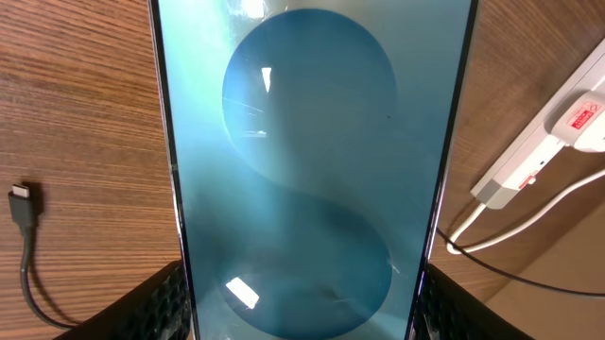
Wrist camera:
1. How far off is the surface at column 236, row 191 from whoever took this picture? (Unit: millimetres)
80mm
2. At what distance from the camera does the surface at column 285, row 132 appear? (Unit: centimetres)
7.3cm
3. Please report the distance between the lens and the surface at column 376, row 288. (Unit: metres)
0.090m
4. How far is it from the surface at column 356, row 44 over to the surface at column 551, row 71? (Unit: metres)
0.312m
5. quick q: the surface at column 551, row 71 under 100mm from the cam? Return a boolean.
False
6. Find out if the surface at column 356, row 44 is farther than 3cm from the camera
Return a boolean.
True
